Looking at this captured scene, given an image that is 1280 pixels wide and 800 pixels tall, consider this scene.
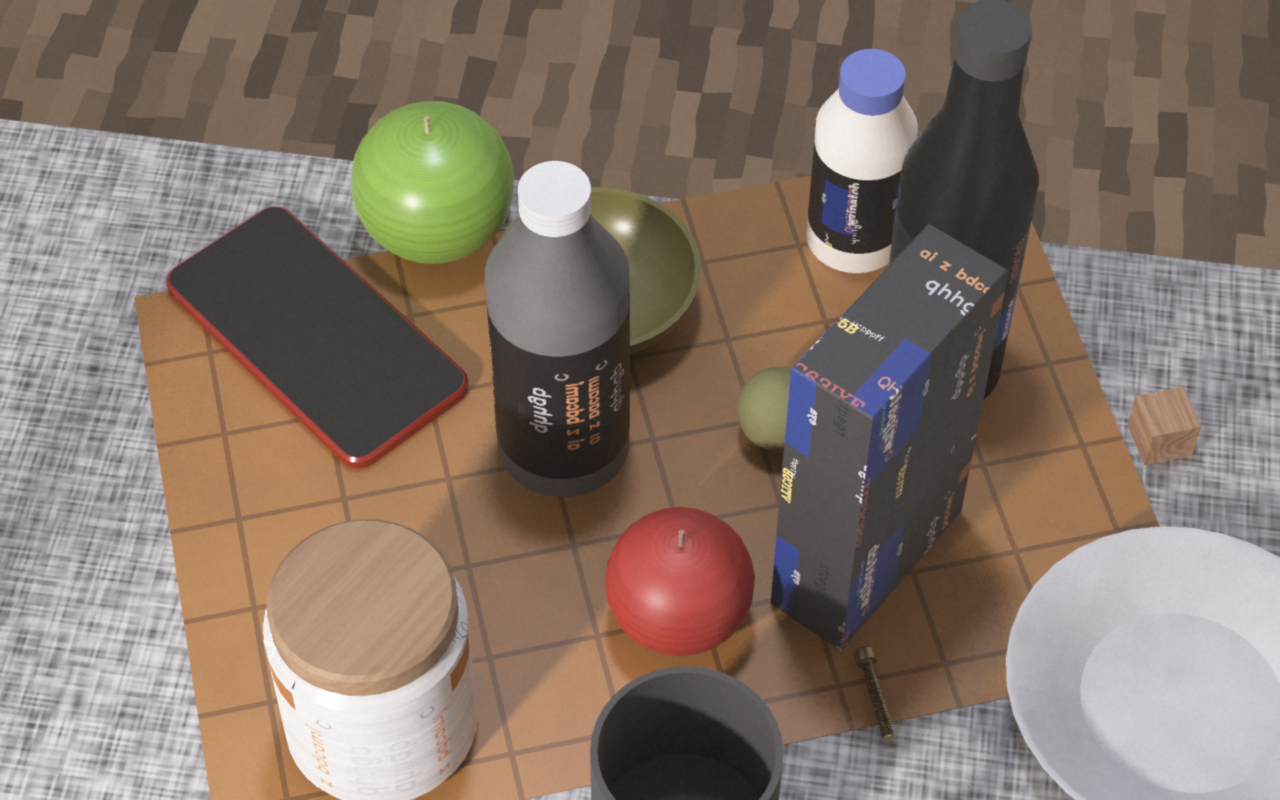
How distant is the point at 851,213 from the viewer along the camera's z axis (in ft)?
4.005

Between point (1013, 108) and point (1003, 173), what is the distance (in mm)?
32

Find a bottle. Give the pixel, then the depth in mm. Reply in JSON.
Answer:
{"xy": [559, 338], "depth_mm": 1080}

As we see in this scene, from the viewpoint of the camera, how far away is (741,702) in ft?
3.421

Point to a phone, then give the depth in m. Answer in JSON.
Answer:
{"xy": [317, 336], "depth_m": 1.222}

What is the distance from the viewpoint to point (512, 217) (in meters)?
1.278

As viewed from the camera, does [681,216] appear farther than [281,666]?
Yes

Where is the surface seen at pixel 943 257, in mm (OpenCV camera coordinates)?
(123, -58, 1032)

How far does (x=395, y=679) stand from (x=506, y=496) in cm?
18.9

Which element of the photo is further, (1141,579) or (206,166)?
(206,166)

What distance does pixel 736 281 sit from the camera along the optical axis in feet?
4.113

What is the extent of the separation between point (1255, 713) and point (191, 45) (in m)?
1.417

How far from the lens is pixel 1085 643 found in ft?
3.699

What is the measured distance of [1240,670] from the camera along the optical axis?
1.122 meters

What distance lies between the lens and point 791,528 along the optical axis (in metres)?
1.086

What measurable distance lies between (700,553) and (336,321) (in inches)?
9.58

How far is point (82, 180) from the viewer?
1291 mm

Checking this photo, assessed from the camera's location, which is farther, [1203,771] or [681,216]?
[681,216]

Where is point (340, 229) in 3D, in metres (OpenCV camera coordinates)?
(-0.150, -0.085, 1.273)
